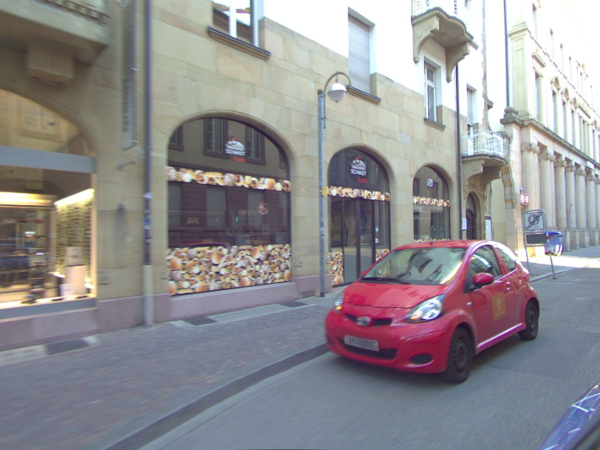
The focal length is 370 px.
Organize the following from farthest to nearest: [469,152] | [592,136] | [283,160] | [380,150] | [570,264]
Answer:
1. [592,136]
2. [570,264]
3. [469,152]
4. [380,150]
5. [283,160]

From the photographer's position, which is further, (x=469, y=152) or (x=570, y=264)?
(x=570, y=264)

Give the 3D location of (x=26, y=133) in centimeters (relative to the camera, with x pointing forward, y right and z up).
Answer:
(735, -558, 179)

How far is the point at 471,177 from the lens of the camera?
592 inches

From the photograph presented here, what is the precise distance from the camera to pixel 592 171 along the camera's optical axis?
33.3 meters

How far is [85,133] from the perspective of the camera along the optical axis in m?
5.46

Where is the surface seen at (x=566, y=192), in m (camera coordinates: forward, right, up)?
(25.92, 17.94, 2.10)

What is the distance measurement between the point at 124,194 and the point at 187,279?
182cm

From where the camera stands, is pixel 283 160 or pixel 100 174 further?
pixel 283 160

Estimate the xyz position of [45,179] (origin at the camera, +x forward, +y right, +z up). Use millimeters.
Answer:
(10073, -7098, 1224)

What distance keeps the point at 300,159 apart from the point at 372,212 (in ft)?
10.9

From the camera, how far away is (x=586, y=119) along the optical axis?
31.6 meters

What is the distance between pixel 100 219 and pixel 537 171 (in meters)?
22.7

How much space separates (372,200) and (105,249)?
7355 millimetres

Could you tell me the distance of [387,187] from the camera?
11.5 m

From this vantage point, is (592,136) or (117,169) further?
(592,136)

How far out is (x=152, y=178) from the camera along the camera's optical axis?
238 inches

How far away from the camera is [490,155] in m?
14.2

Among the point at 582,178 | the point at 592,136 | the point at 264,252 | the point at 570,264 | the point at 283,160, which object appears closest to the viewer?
the point at 264,252

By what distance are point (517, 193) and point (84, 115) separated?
2067 cm

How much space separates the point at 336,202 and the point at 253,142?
8282mm

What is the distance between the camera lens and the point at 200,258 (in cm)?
683

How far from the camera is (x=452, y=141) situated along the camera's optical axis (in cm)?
1388
